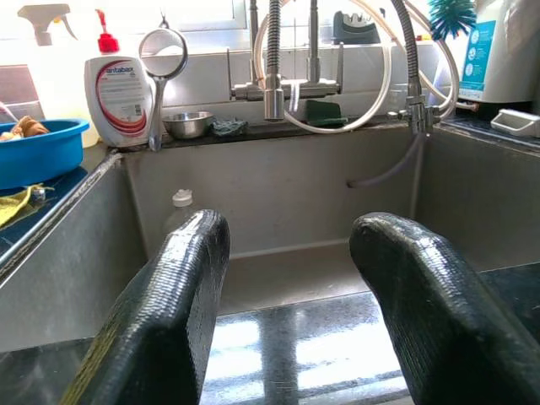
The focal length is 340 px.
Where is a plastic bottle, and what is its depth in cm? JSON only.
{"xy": [116, 82], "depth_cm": 49.3}
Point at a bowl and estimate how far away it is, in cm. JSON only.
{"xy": [184, 126], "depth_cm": 53.2}
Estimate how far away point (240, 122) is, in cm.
56.0
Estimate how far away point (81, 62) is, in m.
0.50
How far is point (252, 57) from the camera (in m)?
0.52
